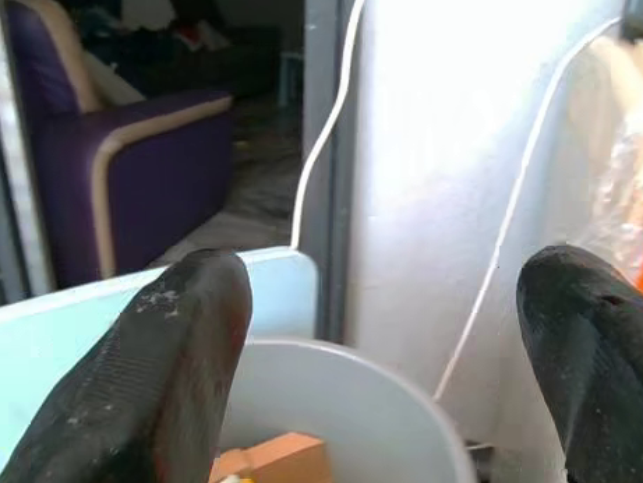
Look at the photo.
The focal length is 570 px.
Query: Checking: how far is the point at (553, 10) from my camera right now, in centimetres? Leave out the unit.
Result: 80.8
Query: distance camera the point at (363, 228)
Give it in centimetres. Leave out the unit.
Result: 101.0
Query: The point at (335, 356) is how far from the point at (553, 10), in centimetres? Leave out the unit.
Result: 62.2
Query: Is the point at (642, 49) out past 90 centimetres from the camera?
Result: No
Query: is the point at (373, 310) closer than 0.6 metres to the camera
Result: No
